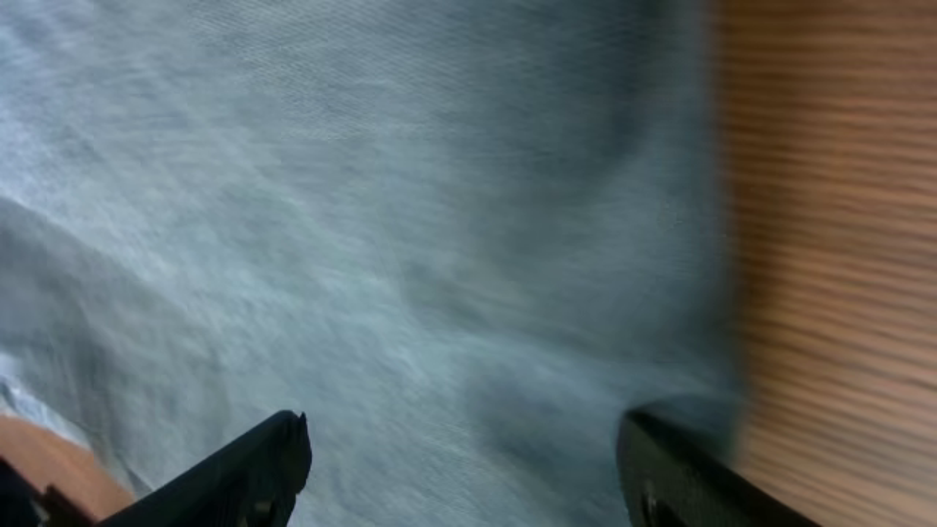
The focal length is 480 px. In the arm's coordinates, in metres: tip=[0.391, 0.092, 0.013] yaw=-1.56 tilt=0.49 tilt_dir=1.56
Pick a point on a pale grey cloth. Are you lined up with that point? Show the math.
Pale grey cloth: pixel (362, 204)
Spot straight below the gripper: (511, 371)
Gap right in the picture ≈ -0.042 m
Gap up in the picture ≈ 0.035 m
Picture right, in the arm's axes = (cos(yaw), sin(yaw)) = (cos(-1.56), sin(-1.56)) = (0.011, -1.000)
Picture up, in the arm's axes = (-sin(yaw), cos(yaw)) = (1.000, 0.011)
Move = gap right × picture right + gap up × picture up = -0.042 × (0.011, -1.000) + 0.035 × (1.000, 0.011) = (0.035, 0.042) m
New position = tip + move = (0.391, 0.092) + (0.035, 0.042) = (0.426, 0.134) m
Distance to move = √(0.035² + 0.042²) = 0.055 m
Lined up (within 0.02 m)? 0.055 ≥ 0.02, so no
